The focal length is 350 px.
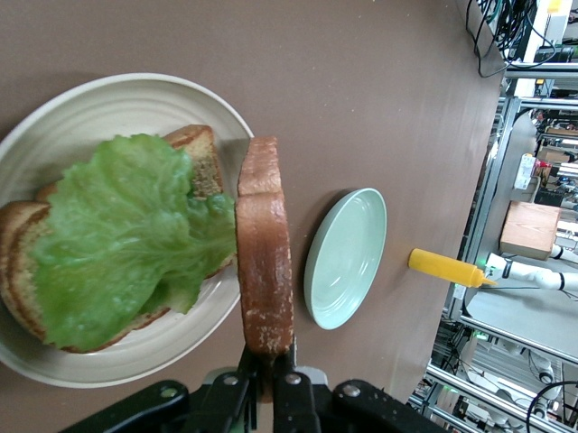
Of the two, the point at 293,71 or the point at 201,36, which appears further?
the point at 293,71

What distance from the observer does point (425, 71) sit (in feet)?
1.92

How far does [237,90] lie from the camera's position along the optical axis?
0.906 ft

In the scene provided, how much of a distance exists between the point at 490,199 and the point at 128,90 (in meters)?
1.98

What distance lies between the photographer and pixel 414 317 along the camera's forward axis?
3.333 feet

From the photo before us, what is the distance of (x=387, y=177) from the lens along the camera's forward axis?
57.0 cm

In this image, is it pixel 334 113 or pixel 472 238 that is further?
pixel 472 238

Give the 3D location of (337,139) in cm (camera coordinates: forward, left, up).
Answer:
(41.5, -5.4, 9.6)

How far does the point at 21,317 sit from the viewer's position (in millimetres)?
173

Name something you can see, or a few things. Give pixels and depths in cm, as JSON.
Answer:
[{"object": "slice", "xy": [265, 261], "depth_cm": 12.7}, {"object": "crinkly green lettuce leaf", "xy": [127, 234], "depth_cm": 18.7}]

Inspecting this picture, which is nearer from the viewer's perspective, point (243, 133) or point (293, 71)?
point (243, 133)

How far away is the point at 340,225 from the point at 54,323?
1.138 ft

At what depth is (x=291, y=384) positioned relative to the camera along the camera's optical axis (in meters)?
0.11

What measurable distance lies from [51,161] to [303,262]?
0.971 ft

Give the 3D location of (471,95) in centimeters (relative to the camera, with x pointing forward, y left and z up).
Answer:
(88.1, -45.6, 31.9)

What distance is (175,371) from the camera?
30.0cm

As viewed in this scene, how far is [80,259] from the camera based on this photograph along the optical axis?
0.571 ft

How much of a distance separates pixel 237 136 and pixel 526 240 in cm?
298.4
